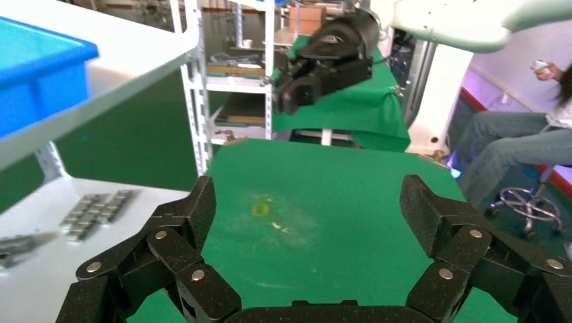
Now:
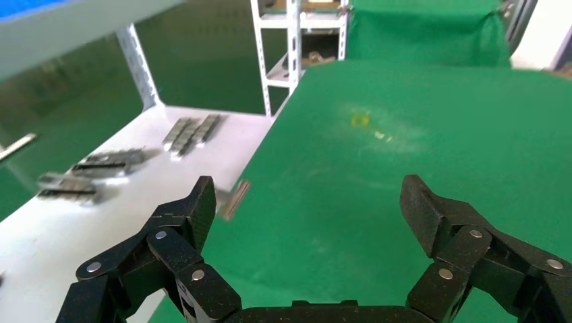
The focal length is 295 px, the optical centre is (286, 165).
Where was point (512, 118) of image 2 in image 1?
[391, 205]
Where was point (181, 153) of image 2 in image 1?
[80, 237]
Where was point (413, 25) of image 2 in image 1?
[328, 97]
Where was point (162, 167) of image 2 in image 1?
[55, 255]
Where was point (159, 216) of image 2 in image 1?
on the gripper
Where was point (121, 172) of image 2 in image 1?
[1, 265]
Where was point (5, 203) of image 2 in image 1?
out of view
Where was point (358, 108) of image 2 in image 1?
[261, 194]
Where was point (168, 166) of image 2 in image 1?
[62, 254]
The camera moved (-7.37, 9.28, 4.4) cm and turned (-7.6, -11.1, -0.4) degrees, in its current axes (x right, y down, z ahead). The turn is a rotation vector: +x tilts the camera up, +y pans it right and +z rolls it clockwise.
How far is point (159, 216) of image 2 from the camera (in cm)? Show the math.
In image 1: it moves with the camera, so can't triangulate
Estimated depth ≈ 12.0 cm
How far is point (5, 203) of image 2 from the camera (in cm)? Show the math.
In image 1: out of view, so can't triangulate
Estimated depth ≈ 165.7 cm
